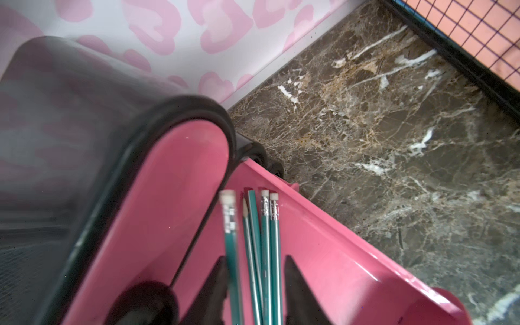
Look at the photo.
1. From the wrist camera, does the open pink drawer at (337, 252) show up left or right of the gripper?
Right
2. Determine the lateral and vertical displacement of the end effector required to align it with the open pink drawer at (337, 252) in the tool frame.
5.8 cm to the right; 2.2 cm down
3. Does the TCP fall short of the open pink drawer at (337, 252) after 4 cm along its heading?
Nope
